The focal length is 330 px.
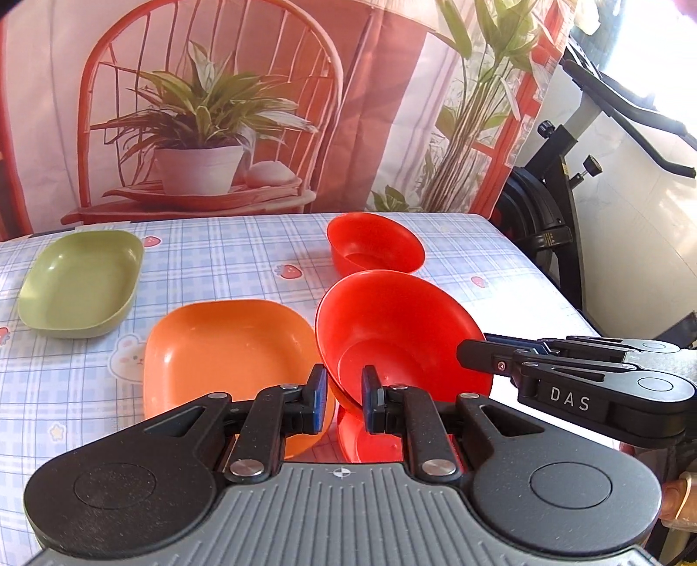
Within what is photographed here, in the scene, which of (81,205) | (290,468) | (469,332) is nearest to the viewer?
(290,468)

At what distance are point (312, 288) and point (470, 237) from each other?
0.337m

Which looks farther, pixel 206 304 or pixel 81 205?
pixel 81 205

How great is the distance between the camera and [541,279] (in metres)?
0.527

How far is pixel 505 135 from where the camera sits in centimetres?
63.8

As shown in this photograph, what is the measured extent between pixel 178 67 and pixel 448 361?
48.0 cm

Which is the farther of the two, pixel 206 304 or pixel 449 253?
pixel 449 253

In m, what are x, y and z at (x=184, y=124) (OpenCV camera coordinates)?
(-0.234, -0.252, 0.395)

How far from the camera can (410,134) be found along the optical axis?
57.1 centimetres

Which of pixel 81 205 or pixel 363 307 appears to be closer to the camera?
pixel 363 307

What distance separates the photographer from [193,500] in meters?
0.047

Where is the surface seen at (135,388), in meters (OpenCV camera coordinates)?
(-0.178, 0.081, 0.232)

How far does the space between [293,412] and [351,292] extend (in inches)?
4.78

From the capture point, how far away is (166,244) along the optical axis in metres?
0.366

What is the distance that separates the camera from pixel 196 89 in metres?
0.363

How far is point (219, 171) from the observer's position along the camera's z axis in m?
0.478

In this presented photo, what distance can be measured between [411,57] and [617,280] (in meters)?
0.956

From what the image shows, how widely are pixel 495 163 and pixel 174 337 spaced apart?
0.765 m

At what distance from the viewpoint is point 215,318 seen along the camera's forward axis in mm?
285

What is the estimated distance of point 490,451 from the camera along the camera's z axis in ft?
0.208

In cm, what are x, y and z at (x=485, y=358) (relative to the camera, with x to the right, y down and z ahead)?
(8.8, 4.0, 18.4)

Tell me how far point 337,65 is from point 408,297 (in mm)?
410

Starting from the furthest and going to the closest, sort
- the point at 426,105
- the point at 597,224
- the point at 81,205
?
the point at 597,224 > the point at 426,105 > the point at 81,205
